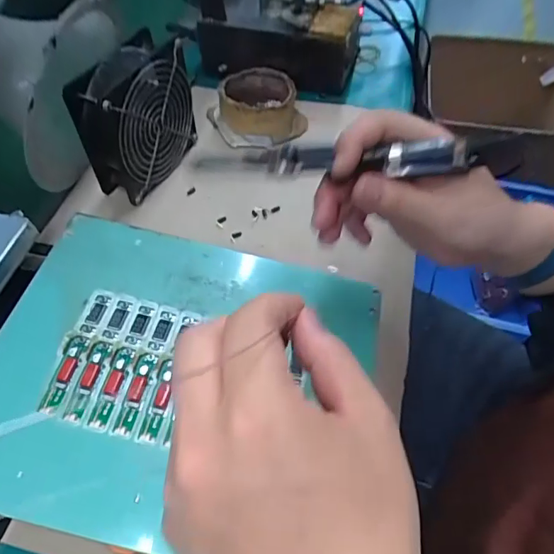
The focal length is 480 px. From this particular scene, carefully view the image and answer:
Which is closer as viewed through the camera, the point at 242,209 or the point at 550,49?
the point at 242,209

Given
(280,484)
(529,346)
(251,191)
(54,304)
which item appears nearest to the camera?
(280,484)

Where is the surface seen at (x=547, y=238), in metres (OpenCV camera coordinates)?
(0.190, -0.027, 0.335)

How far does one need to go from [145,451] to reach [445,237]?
0.23 meters

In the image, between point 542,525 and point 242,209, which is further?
point 242,209

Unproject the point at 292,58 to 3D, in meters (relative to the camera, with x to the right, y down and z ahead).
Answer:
(0.018, -0.255, 0.558)

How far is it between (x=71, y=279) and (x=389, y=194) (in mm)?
241

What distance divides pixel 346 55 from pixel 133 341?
0.43 metres

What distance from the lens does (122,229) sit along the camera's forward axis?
39.2cm

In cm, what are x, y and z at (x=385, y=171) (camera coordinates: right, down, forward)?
(6.7, -6.6, 29.8)

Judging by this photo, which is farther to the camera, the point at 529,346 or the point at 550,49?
the point at 550,49

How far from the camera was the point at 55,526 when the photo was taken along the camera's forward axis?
272 millimetres

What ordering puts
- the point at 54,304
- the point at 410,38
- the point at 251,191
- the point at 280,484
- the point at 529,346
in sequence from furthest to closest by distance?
the point at 410,38 > the point at 529,346 > the point at 251,191 > the point at 54,304 > the point at 280,484

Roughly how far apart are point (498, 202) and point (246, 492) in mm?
246

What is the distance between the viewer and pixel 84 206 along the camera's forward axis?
50.1cm

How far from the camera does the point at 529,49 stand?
4.368 feet

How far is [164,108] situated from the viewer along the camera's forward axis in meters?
0.46

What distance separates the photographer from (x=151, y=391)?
12.63 inches

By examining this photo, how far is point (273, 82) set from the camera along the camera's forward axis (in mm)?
546

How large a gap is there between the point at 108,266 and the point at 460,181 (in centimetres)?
25.9

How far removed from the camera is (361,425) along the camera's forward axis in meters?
0.18

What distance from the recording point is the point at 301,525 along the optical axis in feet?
0.50

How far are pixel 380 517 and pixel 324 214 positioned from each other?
0.640 feet
